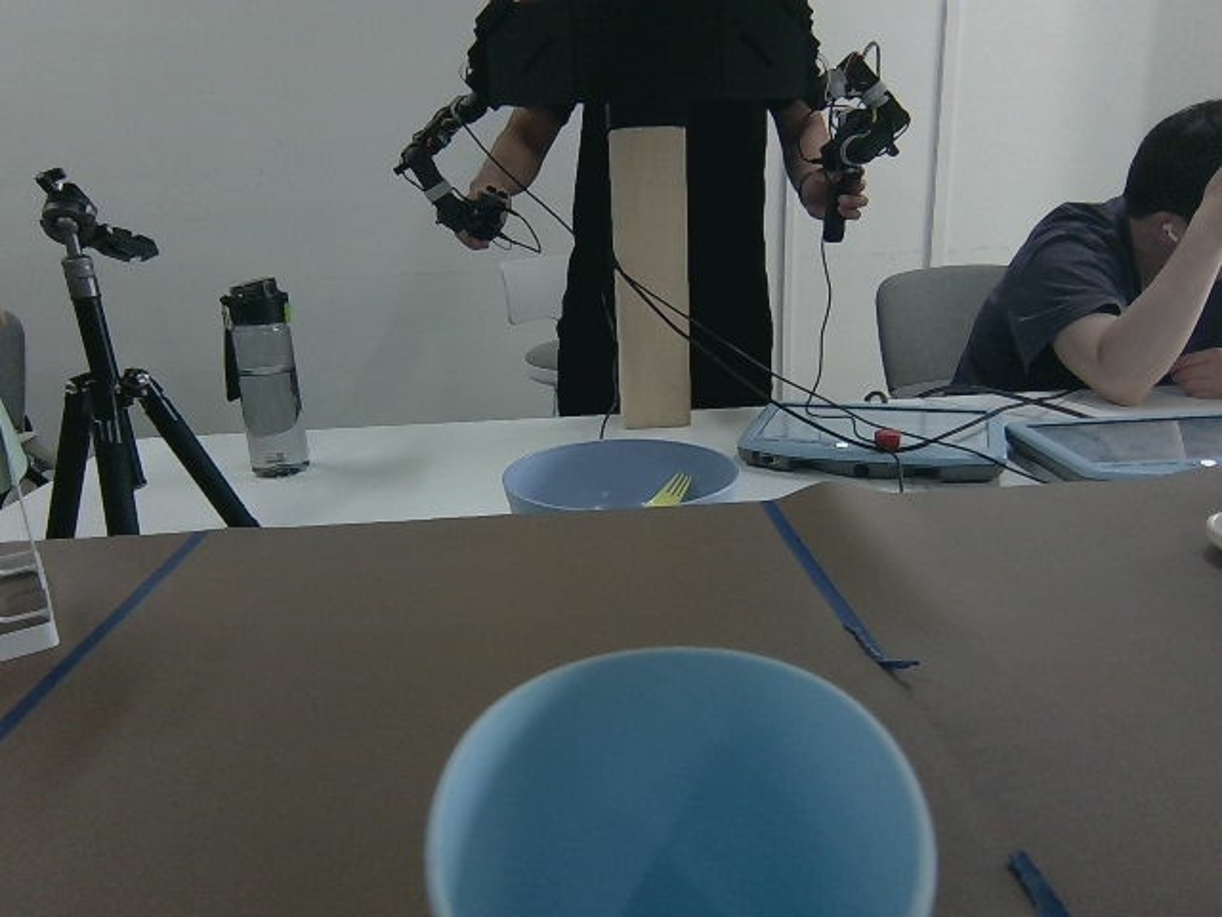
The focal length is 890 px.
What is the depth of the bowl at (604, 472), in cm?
74.6
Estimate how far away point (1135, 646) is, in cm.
42.8
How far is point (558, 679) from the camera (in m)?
0.21
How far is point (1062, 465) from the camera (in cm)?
94.2
